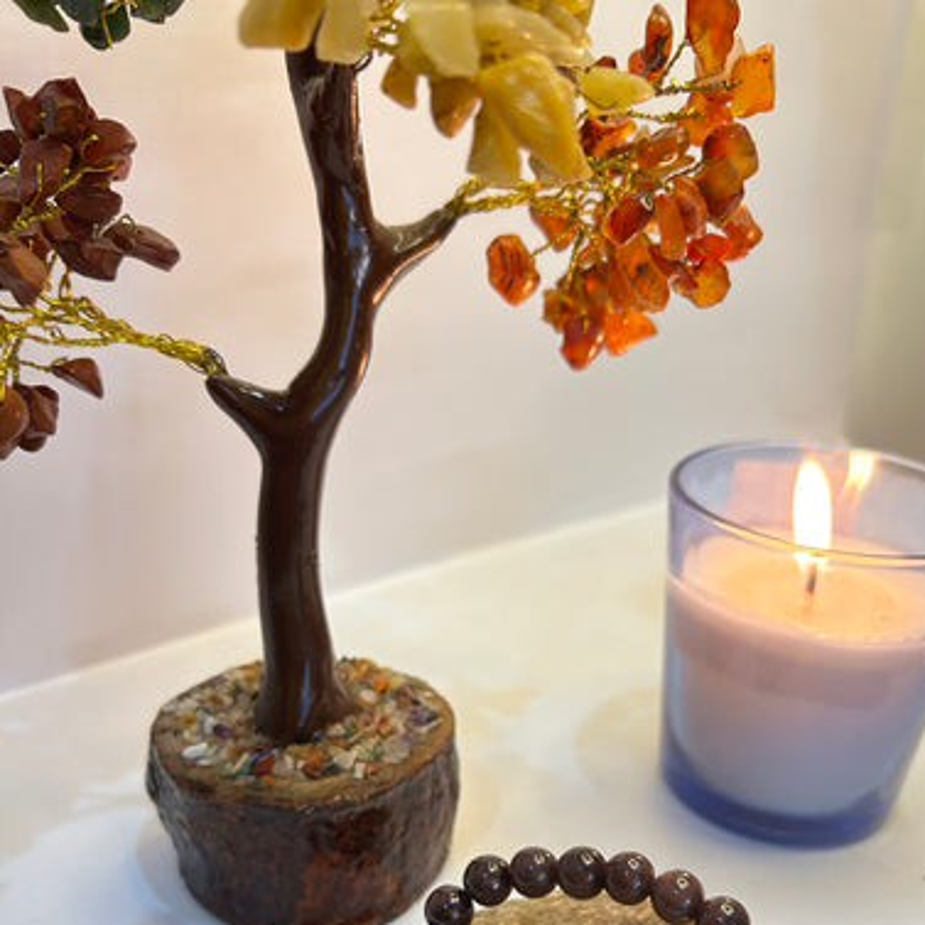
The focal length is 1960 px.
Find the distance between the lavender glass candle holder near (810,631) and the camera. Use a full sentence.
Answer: By my estimate, the lavender glass candle holder near (810,631) is 38.0 cm from the camera.
